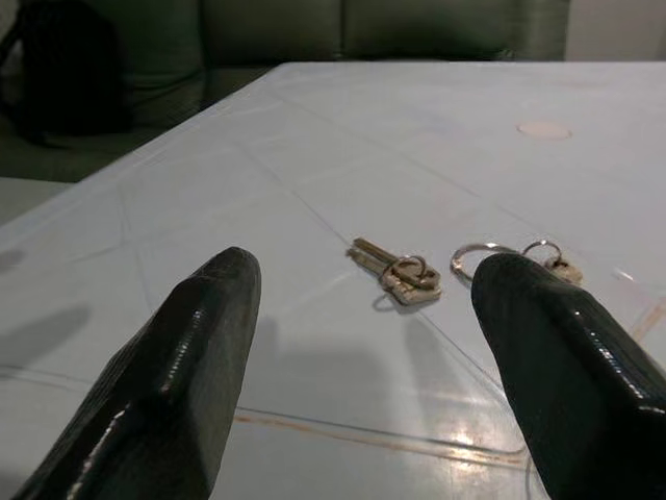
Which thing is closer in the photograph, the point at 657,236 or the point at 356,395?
the point at 356,395

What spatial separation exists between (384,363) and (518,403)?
0.089m

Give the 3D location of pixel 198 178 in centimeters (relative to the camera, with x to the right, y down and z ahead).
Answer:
(-10.6, -5.2, 33.4)

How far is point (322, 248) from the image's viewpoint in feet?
0.783

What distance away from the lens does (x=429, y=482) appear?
0.414 ft

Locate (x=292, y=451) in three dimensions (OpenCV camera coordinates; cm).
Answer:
(-1.3, 6.7, 13.6)

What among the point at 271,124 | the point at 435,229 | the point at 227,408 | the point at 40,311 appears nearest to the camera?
the point at 227,408

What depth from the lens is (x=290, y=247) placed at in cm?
24.1

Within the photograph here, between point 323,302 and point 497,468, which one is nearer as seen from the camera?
point 497,468

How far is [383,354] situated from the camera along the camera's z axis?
6.73 inches

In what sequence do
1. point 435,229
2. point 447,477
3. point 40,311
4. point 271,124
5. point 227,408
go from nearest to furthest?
point 227,408
point 447,477
point 40,311
point 435,229
point 271,124

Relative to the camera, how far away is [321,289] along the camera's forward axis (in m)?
0.207

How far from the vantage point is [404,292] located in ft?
0.649

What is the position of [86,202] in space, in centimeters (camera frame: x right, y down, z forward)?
(-17.6, -3.0, 30.1)

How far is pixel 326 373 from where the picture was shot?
163mm

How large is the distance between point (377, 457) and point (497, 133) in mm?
357

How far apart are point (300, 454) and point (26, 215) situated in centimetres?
26.4

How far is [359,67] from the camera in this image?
0.741 m

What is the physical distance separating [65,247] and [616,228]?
0.328 meters

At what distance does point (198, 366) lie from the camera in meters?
0.062

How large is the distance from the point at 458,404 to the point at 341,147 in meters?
0.281

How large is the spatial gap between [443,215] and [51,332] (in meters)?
0.220

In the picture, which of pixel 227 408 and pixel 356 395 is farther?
pixel 356 395
